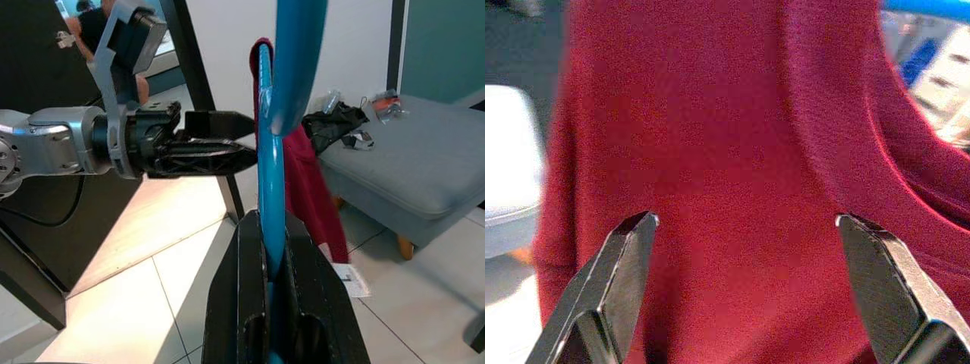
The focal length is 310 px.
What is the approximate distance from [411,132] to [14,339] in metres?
1.55

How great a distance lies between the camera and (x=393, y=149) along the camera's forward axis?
3.136 ft

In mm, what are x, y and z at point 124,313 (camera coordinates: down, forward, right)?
(514, 1123, -438)

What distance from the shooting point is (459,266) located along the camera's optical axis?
0.98 m

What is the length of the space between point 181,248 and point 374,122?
92.7 cm

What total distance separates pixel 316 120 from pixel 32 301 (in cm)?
119.5

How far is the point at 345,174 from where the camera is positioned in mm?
987

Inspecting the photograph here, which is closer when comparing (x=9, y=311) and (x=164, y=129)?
(x=164, y=129)

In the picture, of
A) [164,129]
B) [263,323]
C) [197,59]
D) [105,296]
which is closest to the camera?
[263,323]

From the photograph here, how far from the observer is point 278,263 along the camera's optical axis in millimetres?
78

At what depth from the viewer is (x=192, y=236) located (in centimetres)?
135.5

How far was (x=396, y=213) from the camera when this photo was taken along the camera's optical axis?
90.6 cm

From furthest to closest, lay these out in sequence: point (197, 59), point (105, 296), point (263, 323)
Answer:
point (105, 296) > point (197, 59) > point (263, 323)

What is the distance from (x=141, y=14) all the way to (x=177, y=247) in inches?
47.67

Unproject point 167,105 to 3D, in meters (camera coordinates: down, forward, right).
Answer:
(-0.059, 0.254, -0.062)

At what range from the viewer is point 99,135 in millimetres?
249

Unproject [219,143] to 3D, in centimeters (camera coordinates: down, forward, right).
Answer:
(-2.4, 23.0, -1.7)

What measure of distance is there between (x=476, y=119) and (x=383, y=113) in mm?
286

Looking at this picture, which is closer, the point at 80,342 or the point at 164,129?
the point at 164,129

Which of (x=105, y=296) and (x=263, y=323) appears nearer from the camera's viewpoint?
(x=263, y=323)

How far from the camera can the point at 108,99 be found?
0.23m

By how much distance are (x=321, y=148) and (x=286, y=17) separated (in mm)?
1036

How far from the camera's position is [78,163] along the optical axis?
0.836ft
